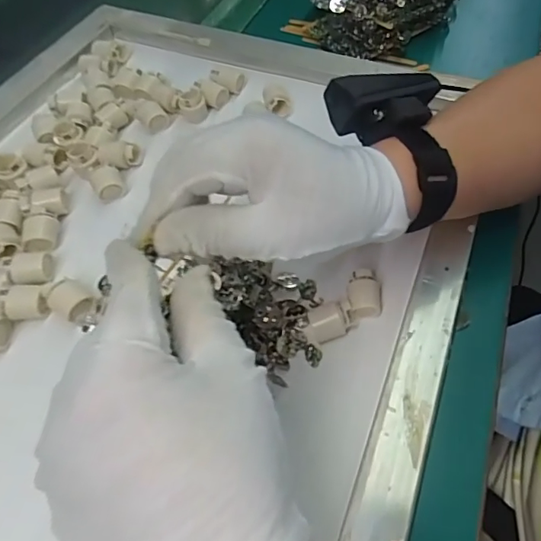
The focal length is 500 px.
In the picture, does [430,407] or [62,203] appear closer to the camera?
[430,407]

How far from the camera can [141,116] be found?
42.6 cm

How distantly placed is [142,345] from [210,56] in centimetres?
36.0

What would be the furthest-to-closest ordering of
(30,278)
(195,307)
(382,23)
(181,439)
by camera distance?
(382,23)
(30,278)
(195,307)
(181,439)

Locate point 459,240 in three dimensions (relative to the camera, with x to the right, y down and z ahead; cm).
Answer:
(12.9, -2.1, 32.2)

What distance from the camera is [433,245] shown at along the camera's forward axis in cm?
32.1

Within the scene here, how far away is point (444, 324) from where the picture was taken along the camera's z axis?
0.294 m

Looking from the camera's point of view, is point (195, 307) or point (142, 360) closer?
point (142, 360)

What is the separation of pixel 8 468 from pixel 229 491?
196 mm

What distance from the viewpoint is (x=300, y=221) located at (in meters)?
0.227

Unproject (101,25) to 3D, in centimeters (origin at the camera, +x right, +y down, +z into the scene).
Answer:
(-16.4, -24.5, 49.2)

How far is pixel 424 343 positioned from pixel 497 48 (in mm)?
341

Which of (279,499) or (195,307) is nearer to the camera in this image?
(279,499)

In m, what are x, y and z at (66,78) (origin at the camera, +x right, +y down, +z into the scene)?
(-0.185, -0.182, 0.477)

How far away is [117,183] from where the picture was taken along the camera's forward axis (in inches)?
15.37

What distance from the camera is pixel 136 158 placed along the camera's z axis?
41.1 centimetres

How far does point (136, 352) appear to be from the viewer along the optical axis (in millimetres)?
186

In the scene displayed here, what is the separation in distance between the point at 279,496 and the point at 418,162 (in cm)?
16.9

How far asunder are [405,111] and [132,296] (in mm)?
171

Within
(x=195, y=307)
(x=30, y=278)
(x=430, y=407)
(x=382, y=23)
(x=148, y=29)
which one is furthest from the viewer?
(x=148, y=29)

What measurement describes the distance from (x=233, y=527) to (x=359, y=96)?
0.203m

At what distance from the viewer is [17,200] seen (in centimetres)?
38.9

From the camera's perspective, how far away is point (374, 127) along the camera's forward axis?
0.269 m
